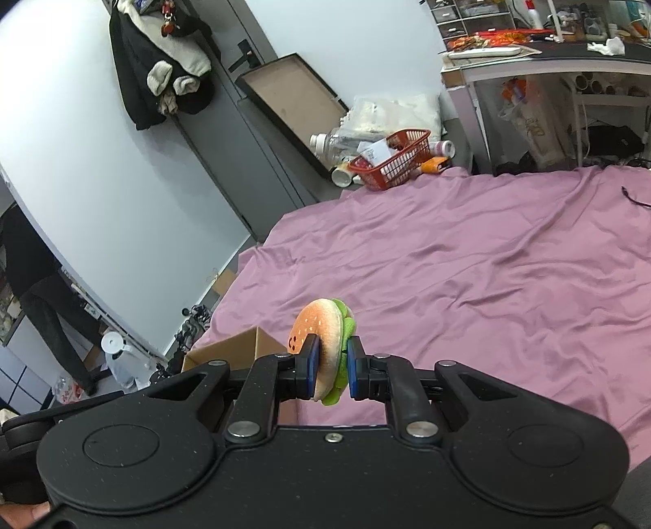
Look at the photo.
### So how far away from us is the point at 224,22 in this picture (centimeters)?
86.2 centimeters

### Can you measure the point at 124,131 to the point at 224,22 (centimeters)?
70.8 centimeters

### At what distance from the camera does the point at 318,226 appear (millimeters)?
658 millimeters

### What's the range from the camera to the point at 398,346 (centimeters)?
36.2 centimeters

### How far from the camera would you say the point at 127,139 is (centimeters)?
113.6 centimeters

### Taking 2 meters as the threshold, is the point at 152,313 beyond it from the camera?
no

